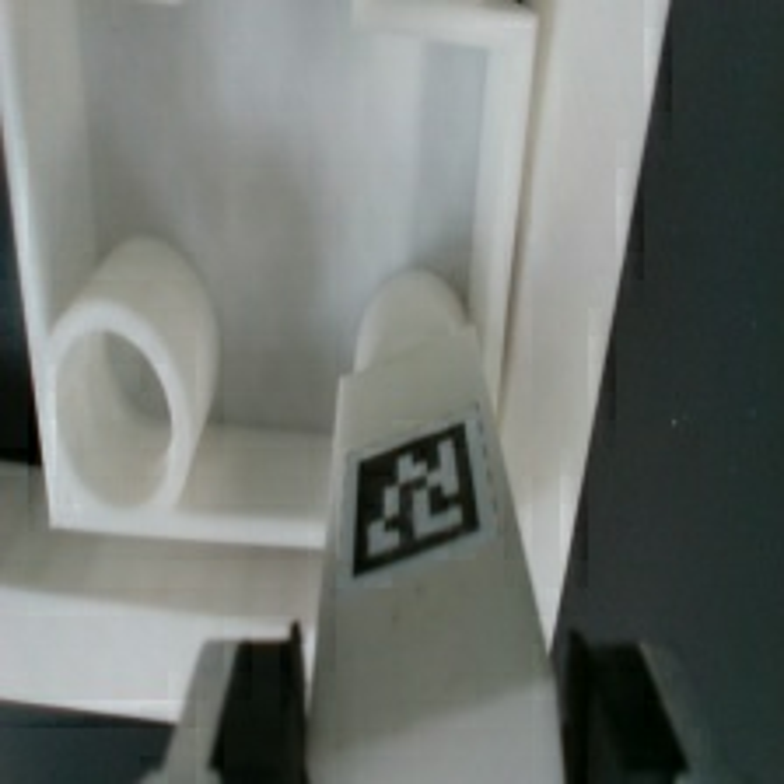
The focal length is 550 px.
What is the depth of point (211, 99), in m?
0.133
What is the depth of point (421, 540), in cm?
9.0
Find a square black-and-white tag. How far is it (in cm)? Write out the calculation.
Location: (421, 495)
Edge pixels: (343, 523), (487, 469)
Apparent span = √((487 − 343)² + (523 − 469)²) = 154 px
Actual span ≈ 2.6 cm
Distance from the camera = focal length × actual span ÷ apparent span = 550 × 2.6 ÷ 154 = 9.3 cm
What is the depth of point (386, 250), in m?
0.143
